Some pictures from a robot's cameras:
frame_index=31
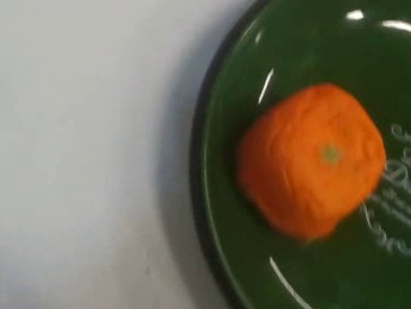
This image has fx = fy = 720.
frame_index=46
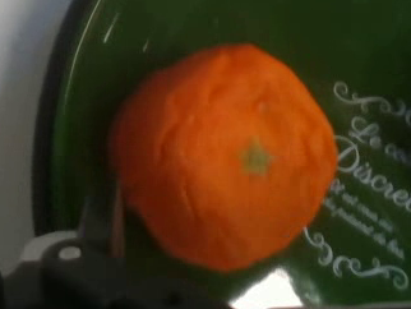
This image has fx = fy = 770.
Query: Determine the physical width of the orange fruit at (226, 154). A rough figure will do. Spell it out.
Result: six centimetres
